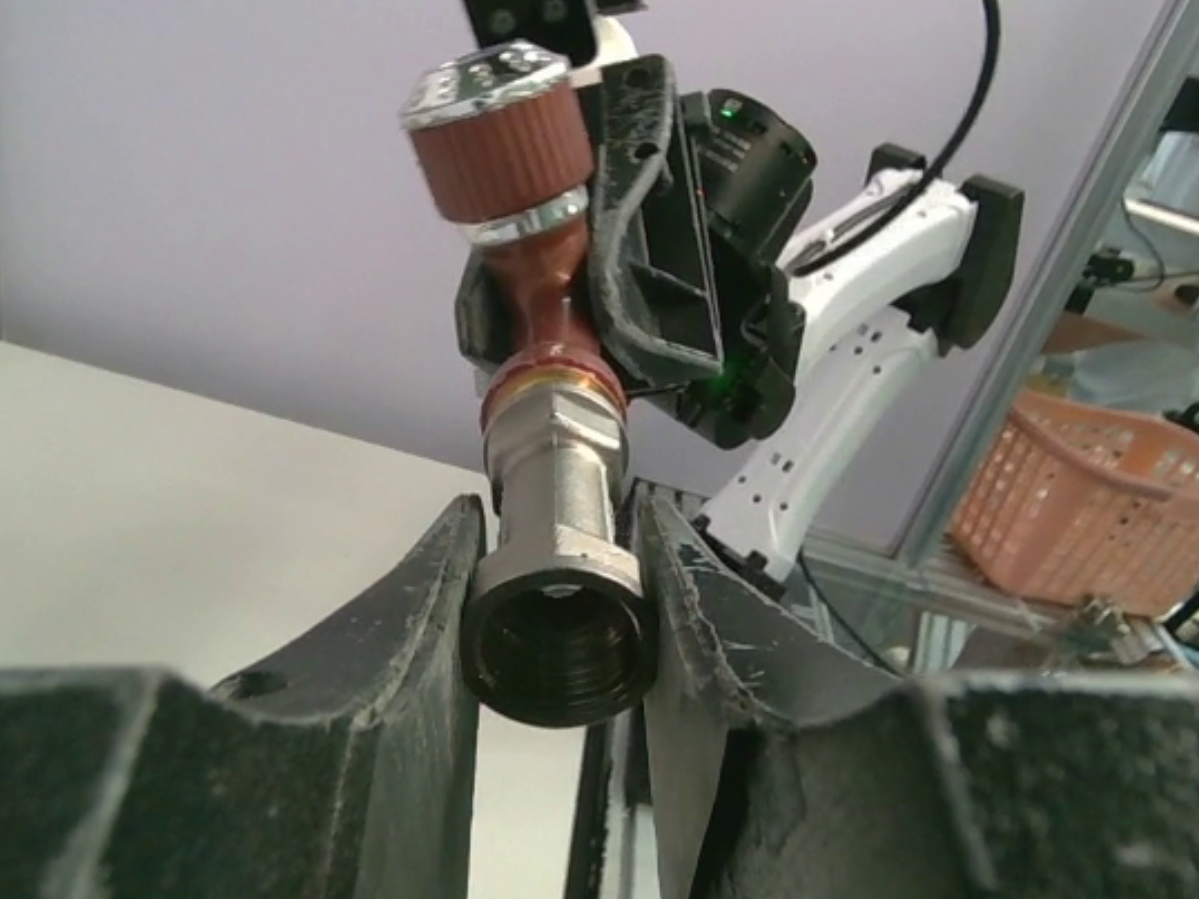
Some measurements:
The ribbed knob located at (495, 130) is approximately 3.4 cm in width.
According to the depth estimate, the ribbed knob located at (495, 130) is 16.8 cm from the camera.
